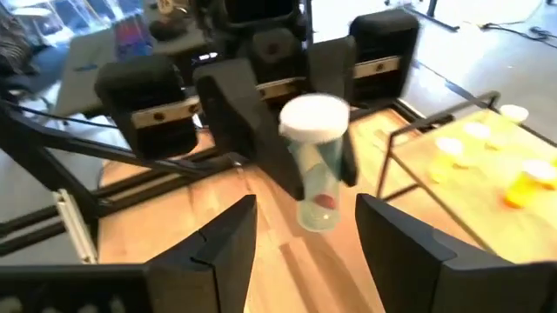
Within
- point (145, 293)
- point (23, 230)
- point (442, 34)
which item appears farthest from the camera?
point (442, 34)

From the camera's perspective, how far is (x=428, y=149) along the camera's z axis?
0.42 meters

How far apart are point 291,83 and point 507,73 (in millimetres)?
2762

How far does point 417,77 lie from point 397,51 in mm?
2436

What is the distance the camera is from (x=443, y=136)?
17.15 inches

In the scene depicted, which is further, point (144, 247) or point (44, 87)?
point (44, 87)

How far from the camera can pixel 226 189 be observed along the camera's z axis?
603 mm

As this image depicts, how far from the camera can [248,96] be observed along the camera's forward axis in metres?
0.14

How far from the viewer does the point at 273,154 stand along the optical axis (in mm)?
128

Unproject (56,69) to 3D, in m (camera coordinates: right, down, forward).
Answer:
(-1.588, -0.605, 1.932)

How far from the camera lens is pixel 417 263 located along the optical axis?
6.6 cm

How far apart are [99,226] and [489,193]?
2.249ft

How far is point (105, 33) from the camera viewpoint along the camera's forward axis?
44.16 inches

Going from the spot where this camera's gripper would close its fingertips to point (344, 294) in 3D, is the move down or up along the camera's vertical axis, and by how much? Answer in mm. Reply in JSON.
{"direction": "down", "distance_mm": 194}

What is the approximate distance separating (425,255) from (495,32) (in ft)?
11.42

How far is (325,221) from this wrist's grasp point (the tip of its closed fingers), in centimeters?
2.5

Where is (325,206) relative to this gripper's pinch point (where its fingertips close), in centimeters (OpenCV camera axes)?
(0.8, 0.3, 1.5)

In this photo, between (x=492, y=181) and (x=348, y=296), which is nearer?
(x=492, y=181)

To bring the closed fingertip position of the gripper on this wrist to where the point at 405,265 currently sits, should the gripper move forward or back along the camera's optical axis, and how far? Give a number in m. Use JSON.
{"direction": "back", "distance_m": 0.038}

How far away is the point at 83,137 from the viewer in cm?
48.2

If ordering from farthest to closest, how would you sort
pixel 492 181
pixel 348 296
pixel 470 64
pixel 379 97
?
pixel 470 64
pixel 348 296
pixel 492 181
pixel 379 97

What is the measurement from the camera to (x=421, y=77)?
2.31 m

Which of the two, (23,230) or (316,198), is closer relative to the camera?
(316,198)

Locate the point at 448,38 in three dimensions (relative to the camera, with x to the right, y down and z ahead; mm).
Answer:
(1590, -1147, 2697)

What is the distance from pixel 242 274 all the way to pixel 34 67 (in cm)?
262.7

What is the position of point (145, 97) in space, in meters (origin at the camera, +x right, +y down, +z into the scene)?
(-0.076, -0.032, 0.152)
